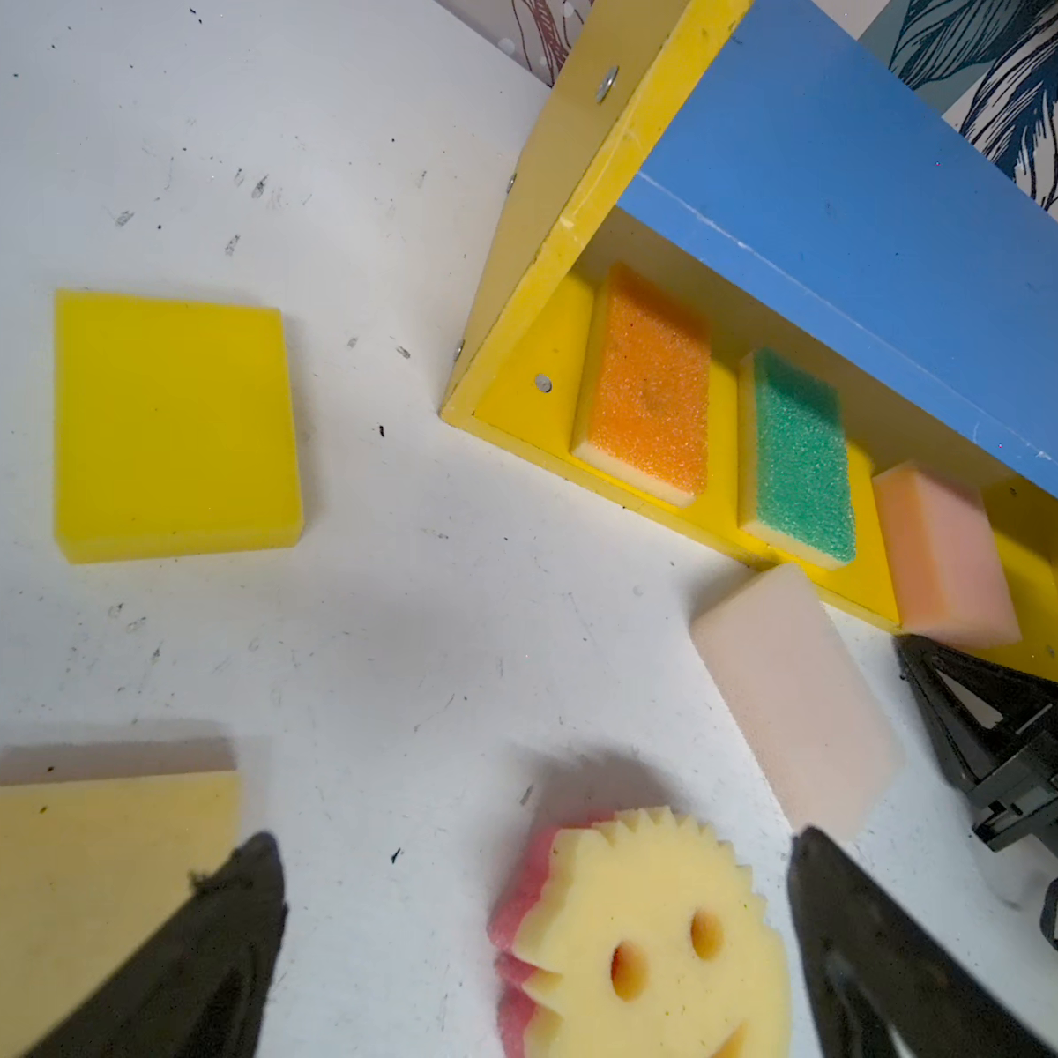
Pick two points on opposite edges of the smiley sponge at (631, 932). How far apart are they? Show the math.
Actual size ≈ 10.7 cm
Edge pixels: (493, 932), (775, 932)
Size in pixels = 775 - 493 = 282 px
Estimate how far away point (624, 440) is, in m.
0.286
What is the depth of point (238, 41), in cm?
30.6
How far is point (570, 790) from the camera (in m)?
0.247
